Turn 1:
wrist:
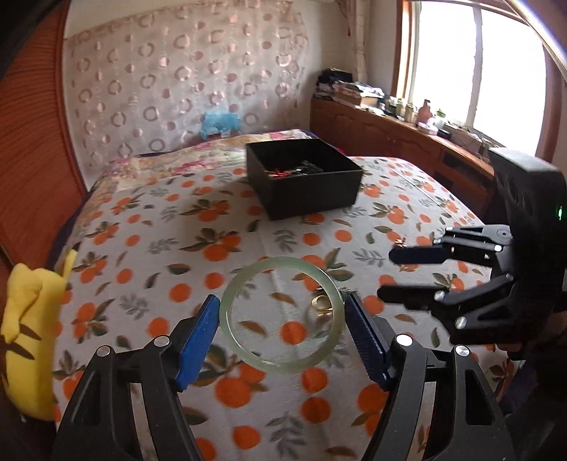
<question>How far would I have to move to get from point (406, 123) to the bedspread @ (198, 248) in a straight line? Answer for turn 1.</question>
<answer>Around 1729 millimeters</answer>
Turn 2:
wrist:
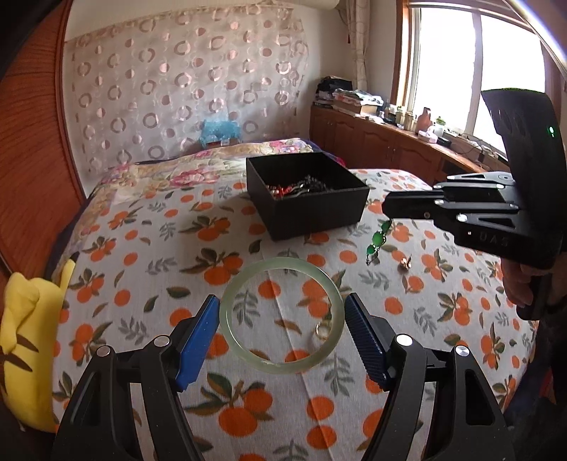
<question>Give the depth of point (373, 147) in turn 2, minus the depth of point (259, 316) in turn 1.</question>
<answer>1308 millimeters</answer>
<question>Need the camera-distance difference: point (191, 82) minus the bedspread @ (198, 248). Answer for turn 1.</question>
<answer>Around 1191 millimeters</answer>
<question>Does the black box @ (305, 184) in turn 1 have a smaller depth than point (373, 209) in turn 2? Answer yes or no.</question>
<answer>Yes</answer>
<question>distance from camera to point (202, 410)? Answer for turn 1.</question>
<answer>Around 112 millimeters</answer>
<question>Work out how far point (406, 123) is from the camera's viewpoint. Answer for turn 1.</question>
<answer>Around 1280 millimeters</answer>
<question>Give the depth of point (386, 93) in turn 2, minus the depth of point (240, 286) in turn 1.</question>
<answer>1396 millimeters</answer>
